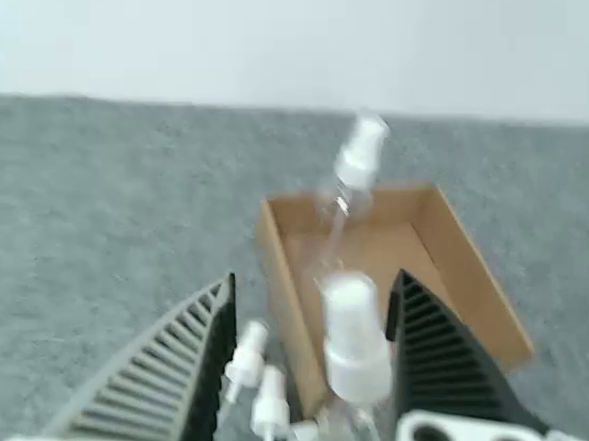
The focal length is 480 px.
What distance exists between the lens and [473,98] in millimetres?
534

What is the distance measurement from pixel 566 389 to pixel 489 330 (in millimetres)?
81

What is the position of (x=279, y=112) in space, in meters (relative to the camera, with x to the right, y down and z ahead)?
(-0.017, -0.120, 0.537)

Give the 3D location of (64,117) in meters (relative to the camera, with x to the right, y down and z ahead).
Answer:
(-0.223, -0.100, 0.471)

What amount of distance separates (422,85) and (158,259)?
1.068ft

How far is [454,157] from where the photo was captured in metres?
0.54

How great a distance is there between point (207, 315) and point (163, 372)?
20 mm

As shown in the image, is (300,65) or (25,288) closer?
(25,288)

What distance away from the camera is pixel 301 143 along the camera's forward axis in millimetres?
508

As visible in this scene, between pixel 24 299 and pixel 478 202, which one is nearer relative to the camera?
pixel 24 299

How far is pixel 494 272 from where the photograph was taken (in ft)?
1.42

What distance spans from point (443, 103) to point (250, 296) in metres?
0.32

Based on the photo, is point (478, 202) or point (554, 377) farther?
point (478, 202)

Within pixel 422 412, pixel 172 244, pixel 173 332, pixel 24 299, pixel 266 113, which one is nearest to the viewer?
pixel 422 412

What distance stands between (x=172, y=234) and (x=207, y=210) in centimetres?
4.1

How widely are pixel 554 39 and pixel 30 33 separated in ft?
1.64

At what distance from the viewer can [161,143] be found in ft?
1.55

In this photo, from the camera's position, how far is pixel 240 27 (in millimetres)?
435

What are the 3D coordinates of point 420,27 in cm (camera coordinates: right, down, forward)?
(12.1, -18.5, 46.4)

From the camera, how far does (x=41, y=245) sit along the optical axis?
371 mm

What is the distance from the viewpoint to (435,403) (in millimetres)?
84

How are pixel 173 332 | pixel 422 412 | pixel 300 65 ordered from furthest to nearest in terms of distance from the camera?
pixel 300 65
pixel 173 332
pixel 422 412

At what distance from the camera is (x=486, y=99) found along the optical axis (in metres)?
0.54
